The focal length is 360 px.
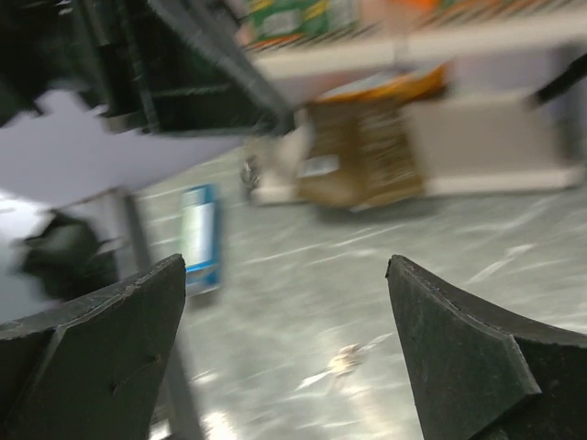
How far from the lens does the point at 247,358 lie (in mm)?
411

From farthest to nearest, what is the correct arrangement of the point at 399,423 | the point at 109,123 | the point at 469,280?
the point at 469,280
the point at 399,423
the point at 109,123

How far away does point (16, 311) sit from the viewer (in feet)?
1.758

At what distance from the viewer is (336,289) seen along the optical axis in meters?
0.458

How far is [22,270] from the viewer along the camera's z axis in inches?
15.69

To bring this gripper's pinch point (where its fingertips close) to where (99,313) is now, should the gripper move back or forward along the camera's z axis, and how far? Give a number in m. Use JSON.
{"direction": "back", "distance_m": 0.064}

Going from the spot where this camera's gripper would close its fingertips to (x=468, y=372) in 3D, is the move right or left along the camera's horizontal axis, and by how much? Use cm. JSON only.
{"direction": "right", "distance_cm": 4.2}

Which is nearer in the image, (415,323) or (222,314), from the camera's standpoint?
(415,323)

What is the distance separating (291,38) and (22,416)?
20.10 inches

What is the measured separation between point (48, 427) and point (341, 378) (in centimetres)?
34.2

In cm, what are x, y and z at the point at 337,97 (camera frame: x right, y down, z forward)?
(7.4, -23.6, 70.4)

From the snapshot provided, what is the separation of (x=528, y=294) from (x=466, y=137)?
0.291 metres

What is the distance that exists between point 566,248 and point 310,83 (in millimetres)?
530

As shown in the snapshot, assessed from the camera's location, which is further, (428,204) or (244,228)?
(244,228)

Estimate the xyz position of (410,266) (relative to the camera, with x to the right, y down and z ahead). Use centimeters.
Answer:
(3.9, 1.7, 12.7)

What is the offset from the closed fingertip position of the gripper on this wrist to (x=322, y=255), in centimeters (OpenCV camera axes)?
(3.6, 3.3, 35.2)

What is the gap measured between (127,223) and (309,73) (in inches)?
16.75

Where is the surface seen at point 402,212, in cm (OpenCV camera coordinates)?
(15.1, -0.9, 53.4)

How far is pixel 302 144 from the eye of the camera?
658mm

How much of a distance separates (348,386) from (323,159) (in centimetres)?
32.4

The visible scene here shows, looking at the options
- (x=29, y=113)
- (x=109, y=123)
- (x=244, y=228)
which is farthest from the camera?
(x=244, y=228)

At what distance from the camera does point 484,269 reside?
1.438ft

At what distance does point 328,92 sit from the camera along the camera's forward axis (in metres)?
0.727

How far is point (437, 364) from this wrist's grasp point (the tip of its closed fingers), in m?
0.070

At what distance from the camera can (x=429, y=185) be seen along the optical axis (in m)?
0.529

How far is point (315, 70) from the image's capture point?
16.82 inches

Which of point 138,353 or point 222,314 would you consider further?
point 222,314
